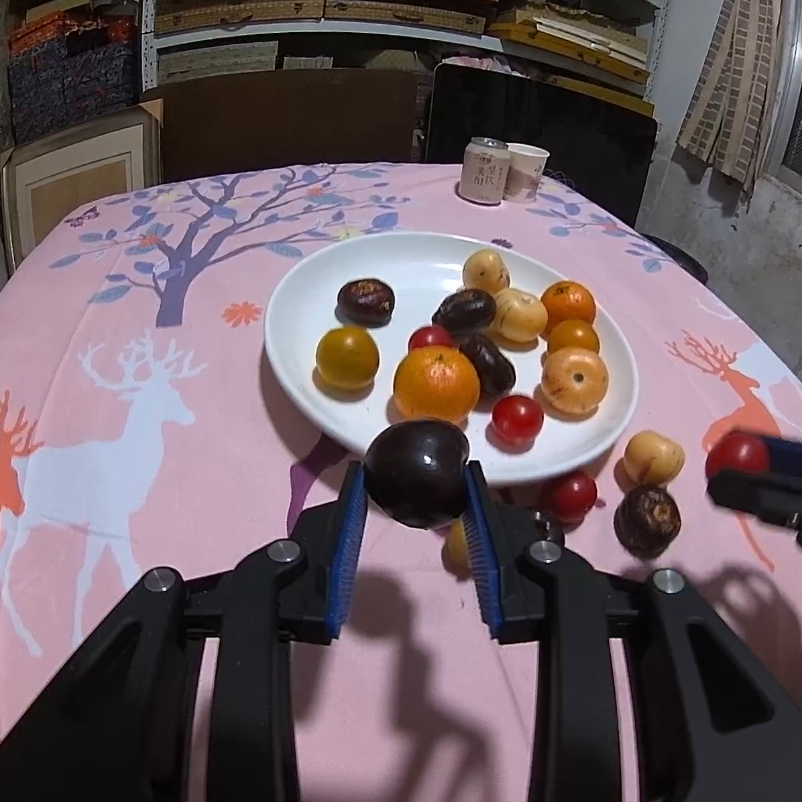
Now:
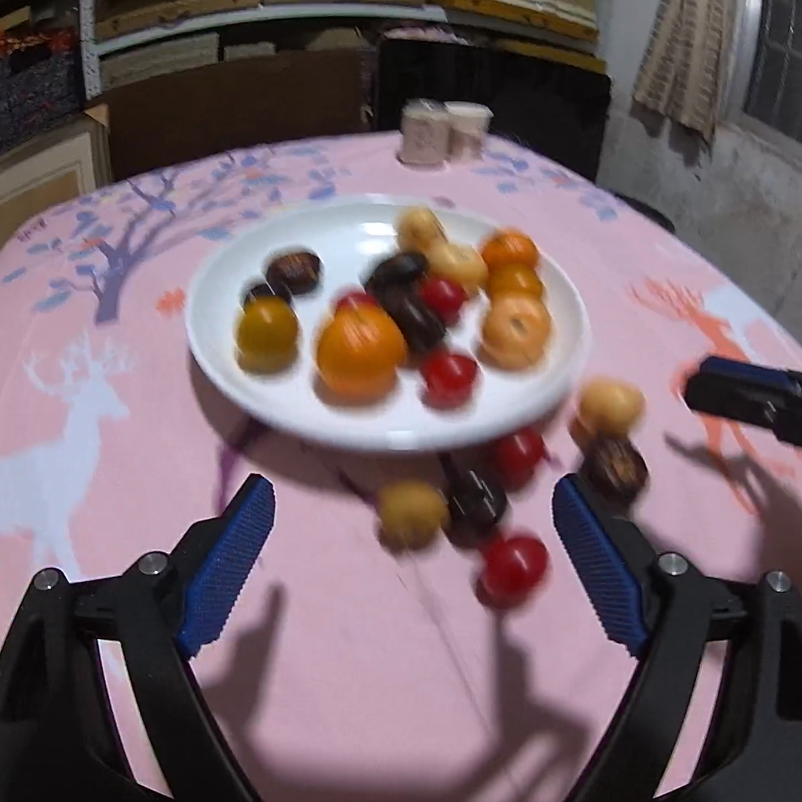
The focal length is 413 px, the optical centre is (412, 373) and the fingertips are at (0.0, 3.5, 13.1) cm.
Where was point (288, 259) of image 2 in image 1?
[361, 285]
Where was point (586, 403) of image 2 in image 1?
[633, 452]
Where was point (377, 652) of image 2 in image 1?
[439, 668]
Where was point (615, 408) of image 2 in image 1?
[660, 462]
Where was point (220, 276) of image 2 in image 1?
[293, 293]
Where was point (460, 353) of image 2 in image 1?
[526, 396]
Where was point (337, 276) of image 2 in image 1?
[404, 306]
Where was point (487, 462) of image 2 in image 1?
[544, 500]
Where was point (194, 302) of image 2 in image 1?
[270, 316]
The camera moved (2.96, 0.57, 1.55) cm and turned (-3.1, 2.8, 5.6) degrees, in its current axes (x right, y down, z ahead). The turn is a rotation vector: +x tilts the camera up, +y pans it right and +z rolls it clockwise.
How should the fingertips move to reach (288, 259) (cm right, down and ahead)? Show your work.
Same point in image 1: (361, 285)
Lens distortion: too large to triangulate
Depth by eye ~ 27.0 cm
Right of the camera ~ -8.6 cm
Down from the camera ~ -7.9 cm
Offset = (right, down, depth) - fingertips = (-8.6, -7.9, 27.0) - (0.0, 3.5, 13.1) = (-8.6, -11.4, 13.9) cm
Would the fingertips close on that exact spot? no
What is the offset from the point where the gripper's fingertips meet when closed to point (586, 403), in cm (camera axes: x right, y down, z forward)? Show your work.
Same point in image 1: (633, 452)
Lens distortion: too large to triangulate
Depth by eye ~ 21.1 cm
Right of the camera ~ 9.5 cm
Down from the camera ~ 1.6 cm
Offset = (right, down, depth) - fingertips = (9.5, 1.6, 21.1) - (0.0, 3.5, 13.1) = (9.5, -1.9, 8.0) cm
Would the fingertips close on that exact spot? no
